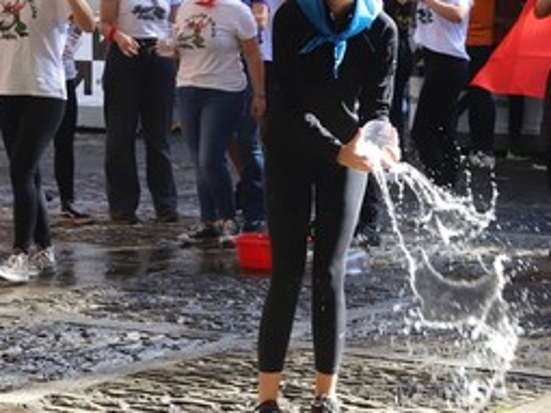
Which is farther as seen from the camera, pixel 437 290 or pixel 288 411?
pixel 437 290

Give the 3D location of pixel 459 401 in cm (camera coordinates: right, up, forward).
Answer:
(66, -70, 746)

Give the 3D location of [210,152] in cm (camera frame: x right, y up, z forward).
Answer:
(-36, 30, 1138)

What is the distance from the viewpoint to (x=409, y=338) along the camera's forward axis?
8.75 meters

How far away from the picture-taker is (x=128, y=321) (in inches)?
361

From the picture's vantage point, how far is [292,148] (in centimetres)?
670

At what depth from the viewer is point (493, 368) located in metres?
8.11

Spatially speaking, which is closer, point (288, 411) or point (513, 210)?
point (288, 411)

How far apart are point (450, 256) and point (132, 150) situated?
2.22 metres

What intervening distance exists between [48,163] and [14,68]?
5.96m

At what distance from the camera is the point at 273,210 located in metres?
6.77

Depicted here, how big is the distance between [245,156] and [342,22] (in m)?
4.87

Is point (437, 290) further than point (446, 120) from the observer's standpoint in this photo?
No

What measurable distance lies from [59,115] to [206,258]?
135 centimetres

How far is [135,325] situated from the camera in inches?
356

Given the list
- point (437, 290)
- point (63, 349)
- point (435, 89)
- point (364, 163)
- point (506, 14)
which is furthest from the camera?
point (506, 14)

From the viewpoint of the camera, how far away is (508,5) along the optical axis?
17320mm

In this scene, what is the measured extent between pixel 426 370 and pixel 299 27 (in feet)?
6.21

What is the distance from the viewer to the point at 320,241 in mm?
6761

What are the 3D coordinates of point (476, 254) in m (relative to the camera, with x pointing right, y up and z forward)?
(1.12, -0.26, 11.49)

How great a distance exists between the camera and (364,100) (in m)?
6.75

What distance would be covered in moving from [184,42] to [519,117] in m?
5.88

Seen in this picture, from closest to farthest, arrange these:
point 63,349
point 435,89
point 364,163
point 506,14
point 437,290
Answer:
point 364,163, point 63,349, point 437,290, point 435,89, point 506,14
